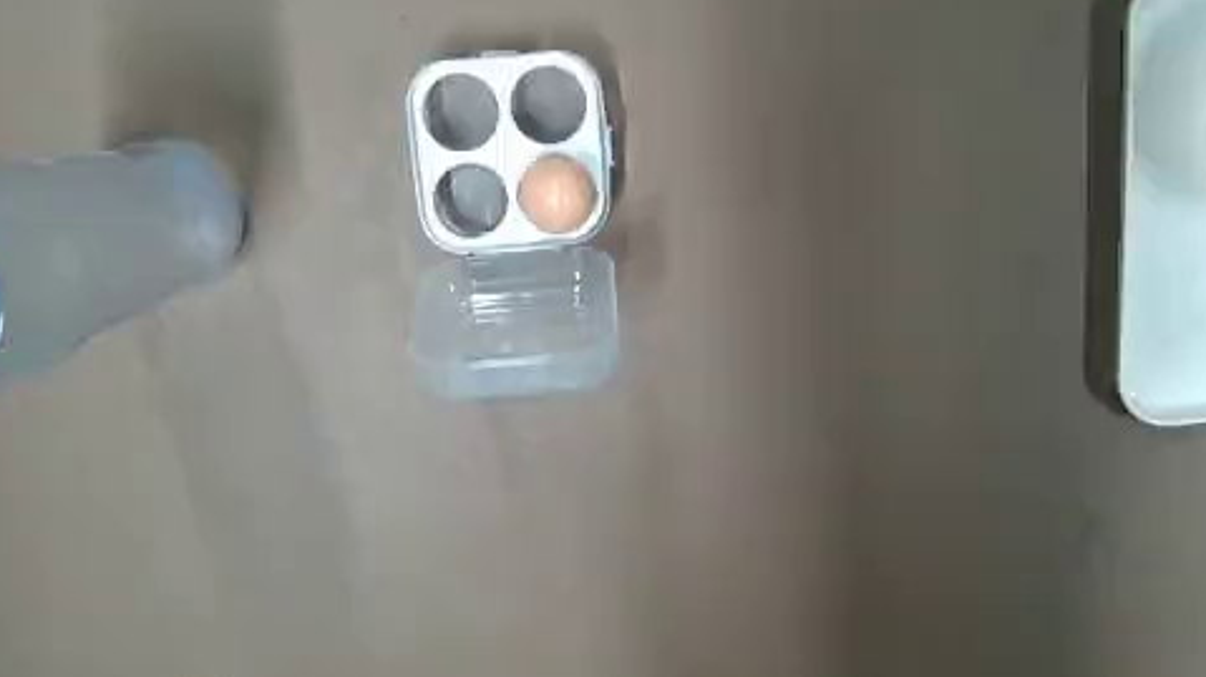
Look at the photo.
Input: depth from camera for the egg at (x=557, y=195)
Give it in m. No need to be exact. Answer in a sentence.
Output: I'd say 0.51 metres.
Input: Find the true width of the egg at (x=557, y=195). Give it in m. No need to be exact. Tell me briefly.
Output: About 0.04 metres across.
